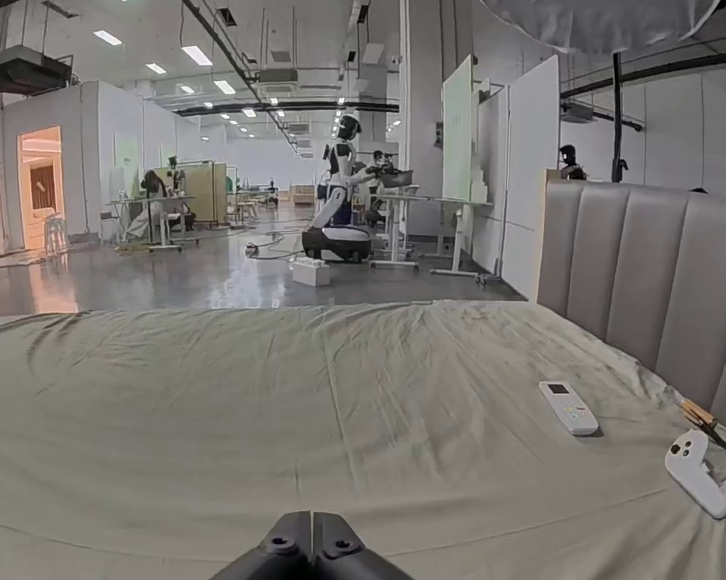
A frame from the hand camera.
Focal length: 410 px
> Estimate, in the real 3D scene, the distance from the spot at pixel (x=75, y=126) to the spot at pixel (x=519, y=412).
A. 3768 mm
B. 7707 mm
B. 7707 mm
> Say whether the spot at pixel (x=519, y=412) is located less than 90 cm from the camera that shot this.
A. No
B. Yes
B. Yes
